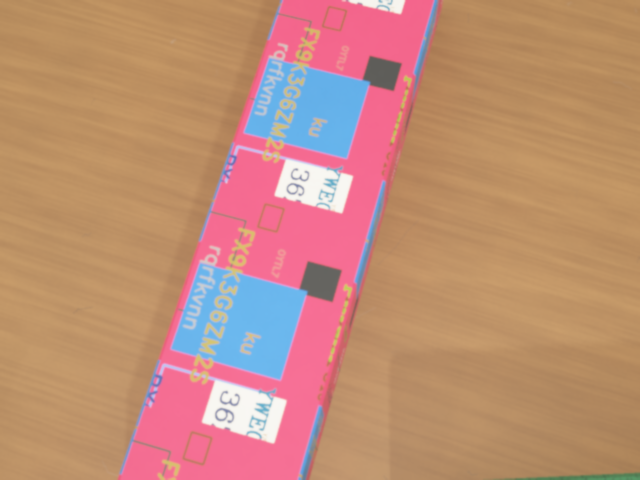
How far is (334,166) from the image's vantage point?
0.256m

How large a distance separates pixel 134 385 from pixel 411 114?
0.395ft

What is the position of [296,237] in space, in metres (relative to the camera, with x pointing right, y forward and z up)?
(-0.006, 0.250, 0.001)

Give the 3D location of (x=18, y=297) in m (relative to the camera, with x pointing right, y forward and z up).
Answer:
(-0.093, 0.284, -0.018)

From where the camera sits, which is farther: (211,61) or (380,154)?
(211,61)

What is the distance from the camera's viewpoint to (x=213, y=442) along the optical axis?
0.766ft

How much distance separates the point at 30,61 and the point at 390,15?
0.407 ft

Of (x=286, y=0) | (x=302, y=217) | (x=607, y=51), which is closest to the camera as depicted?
(x=302, y=217)

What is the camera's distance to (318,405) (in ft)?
0.773

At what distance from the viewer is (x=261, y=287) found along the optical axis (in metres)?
0.246

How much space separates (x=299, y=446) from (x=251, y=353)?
0.027 meters

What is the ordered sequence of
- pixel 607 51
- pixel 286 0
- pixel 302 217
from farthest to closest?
pixel 607 51 > pixel 286 0 > pixel 302 217

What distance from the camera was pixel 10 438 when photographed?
0.888 ft

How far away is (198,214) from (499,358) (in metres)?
0.103

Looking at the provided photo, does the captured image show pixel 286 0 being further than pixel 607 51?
No

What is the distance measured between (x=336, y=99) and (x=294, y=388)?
0.271 feet

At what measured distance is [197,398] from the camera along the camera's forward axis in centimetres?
23.7

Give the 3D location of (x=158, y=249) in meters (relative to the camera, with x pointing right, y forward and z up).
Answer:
(-0.050, 0.287, -0.003)

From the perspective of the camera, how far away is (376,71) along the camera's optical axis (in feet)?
0.866

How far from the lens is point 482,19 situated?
0.308 m

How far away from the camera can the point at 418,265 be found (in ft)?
0.927

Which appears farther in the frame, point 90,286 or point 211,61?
point 211,61

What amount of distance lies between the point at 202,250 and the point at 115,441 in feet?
0.216
